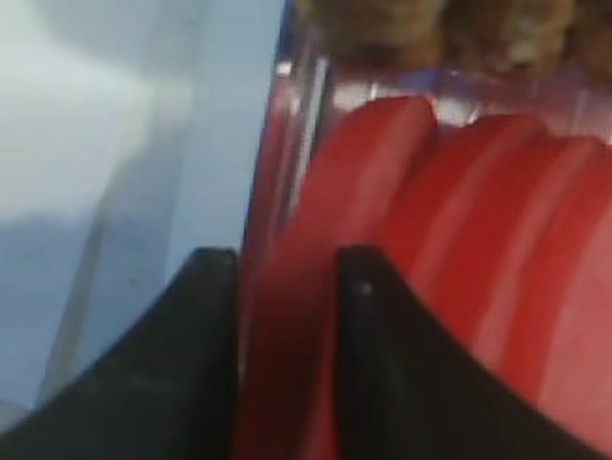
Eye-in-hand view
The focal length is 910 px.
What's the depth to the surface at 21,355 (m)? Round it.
0.18

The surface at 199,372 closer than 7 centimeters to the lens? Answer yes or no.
No.

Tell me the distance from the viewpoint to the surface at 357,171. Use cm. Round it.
13

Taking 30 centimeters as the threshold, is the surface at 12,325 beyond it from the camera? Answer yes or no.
No.

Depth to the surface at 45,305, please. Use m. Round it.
0.17

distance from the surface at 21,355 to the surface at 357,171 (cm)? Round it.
8

